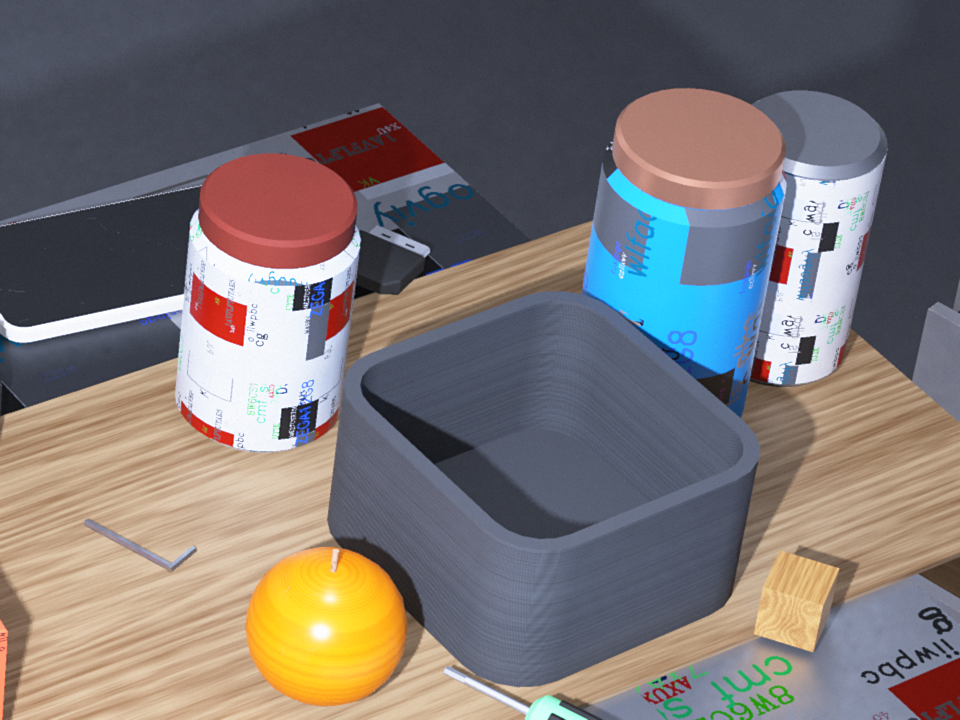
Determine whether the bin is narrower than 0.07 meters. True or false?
False
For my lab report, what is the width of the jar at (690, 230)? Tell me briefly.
The estimated width of the jar at (690, 230) is 0.08 meters.
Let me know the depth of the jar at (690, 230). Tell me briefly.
The jar at (690, 230) has a depth from the camera of 1.83 meters.
